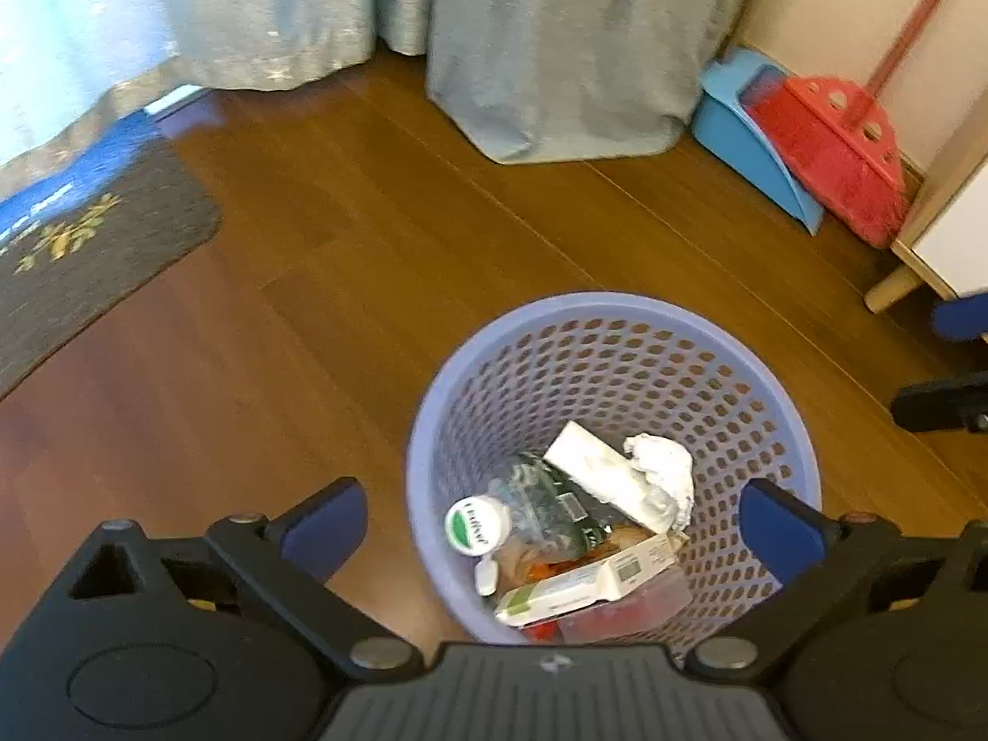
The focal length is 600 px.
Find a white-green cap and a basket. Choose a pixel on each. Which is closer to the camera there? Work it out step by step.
White-green cap: pixel (480, 521), depth ≈ 29.7 cm
Basket: pixel (620, 364), depth ≈ 39.9 cm
Compare the depths: 29.7 < 39.9
Answer: white-green cap
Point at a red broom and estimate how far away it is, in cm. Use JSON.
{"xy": [831, 132], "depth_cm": 73.8}
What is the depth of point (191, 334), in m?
0.52
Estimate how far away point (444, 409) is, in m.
0.31
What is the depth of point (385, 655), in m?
0.06
